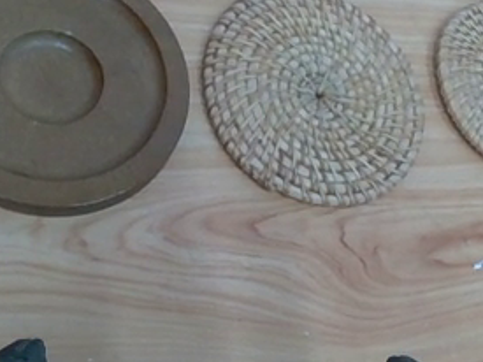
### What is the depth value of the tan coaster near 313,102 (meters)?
0.302 m.

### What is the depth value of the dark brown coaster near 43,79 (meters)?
0.266 m.

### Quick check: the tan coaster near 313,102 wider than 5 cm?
Yep.

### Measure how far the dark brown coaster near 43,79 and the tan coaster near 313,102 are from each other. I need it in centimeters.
11.6 cm.

